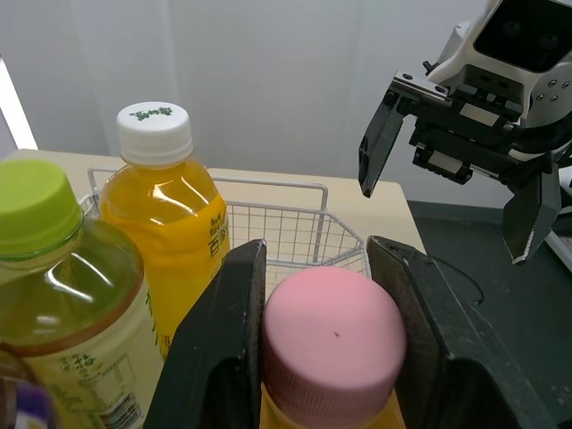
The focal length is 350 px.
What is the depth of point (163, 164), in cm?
15.5
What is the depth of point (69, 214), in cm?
11.4
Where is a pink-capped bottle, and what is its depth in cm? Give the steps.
Pixel: (334, 331)
Endpoints: (263, 347), (405, 347)
Apparent span = 405 - 263 = 142 px
True span ≈ 2.9 cm
Depth = focal length * true span / apparent span = 350 * 2.9 / 142 = 7.1 cm
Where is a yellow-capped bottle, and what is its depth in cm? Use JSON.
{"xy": [164, 200], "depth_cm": 16.3}
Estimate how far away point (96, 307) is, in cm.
12.4
